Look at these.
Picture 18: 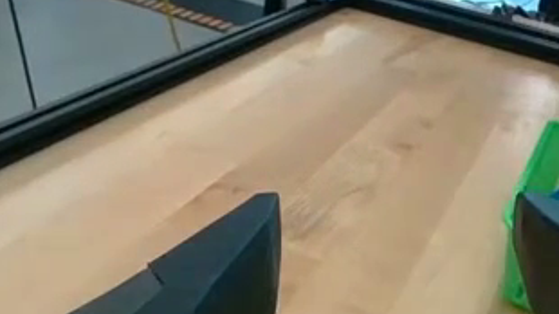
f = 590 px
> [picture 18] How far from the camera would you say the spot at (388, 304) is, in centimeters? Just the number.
31.1
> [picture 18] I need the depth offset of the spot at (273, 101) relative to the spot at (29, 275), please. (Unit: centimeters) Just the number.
19.7
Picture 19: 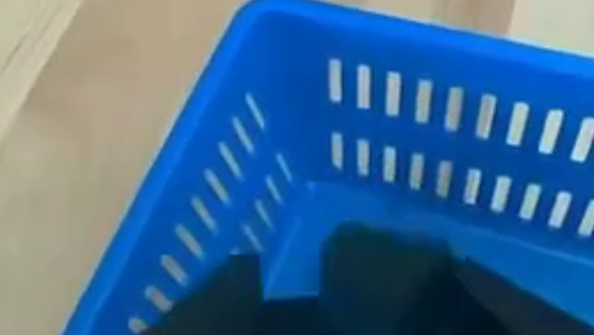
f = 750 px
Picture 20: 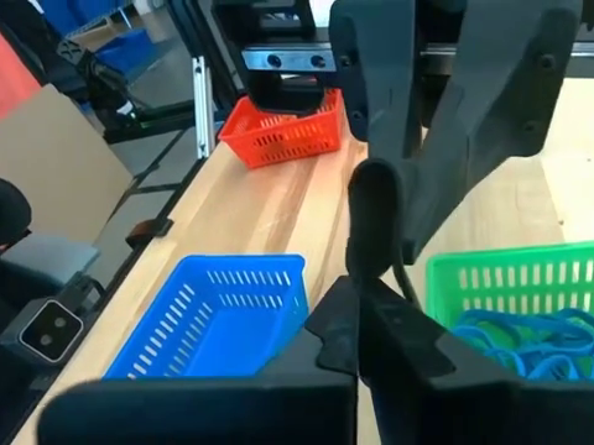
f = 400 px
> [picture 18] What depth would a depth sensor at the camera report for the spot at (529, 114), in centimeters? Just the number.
53.3
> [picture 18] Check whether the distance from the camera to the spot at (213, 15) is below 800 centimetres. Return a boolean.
True
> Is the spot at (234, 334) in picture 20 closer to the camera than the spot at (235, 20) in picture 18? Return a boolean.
True
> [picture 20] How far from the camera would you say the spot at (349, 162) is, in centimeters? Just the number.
45.8
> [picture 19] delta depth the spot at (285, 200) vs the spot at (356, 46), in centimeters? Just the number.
3.3
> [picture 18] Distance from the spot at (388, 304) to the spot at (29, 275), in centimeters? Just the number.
18.4
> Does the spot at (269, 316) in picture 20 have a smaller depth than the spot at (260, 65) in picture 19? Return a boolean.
False
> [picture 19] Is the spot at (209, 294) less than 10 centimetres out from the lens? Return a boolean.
True
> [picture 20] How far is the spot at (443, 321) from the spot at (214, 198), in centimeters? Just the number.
33.8
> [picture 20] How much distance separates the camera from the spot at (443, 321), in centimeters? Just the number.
24.0
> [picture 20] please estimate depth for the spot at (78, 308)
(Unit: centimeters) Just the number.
39.7
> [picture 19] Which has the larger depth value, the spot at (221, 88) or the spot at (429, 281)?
spot at (221, 88)
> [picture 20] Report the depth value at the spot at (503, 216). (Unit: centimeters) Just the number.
32.0
